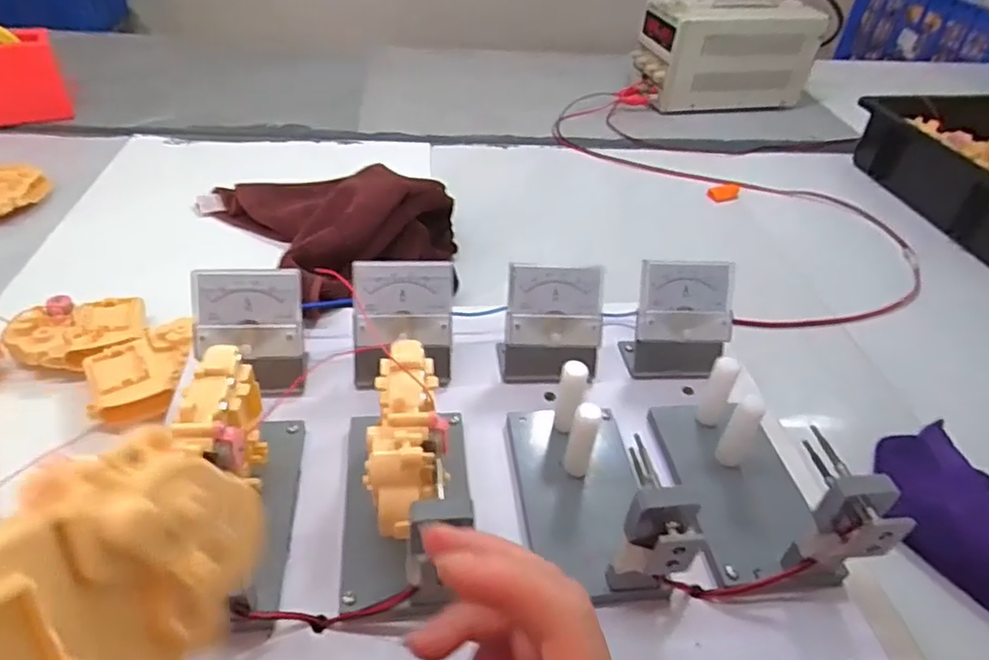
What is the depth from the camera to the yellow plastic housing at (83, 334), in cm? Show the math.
Opposite edges: (2, 332), (144, 334)
Actual span across the view ≈ 11.4 cm
Span in pixels = √((144 - 2)² + (334 - 332)²) = 142 px
Focal length ≈ 620 px
Depth = focal length · actual span / span in pixels = 620 · 11.4 / 142 = 49.8 cm
